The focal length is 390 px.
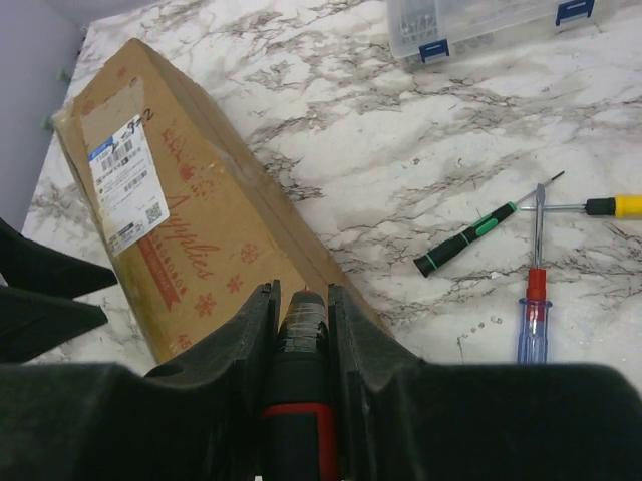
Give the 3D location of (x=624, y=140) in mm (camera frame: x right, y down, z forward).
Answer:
(250, -85, 323)

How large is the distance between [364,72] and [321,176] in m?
0.131

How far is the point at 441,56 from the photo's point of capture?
1.260 ft

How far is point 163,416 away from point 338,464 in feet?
0.172

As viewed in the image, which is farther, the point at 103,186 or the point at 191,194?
the point at 103,186

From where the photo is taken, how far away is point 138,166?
0.373 metres

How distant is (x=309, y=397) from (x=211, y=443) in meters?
0.034

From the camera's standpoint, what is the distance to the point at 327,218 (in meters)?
0.420

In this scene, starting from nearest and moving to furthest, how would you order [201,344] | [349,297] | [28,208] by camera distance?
[201,344] → [349,297] → [28,208]

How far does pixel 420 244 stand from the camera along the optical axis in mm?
372

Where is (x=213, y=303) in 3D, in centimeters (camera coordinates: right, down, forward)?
(-8.4, 4.5, 29.9)

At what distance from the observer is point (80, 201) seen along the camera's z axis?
60.6cm

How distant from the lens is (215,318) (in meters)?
0.296

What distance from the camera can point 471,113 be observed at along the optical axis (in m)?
0.383

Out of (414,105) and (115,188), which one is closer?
(115,188)

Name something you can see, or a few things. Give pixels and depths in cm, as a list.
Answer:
- cutter (301, 331): 11.4 cm

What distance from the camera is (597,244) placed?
12.33 inches

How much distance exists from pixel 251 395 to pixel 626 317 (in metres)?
0.322
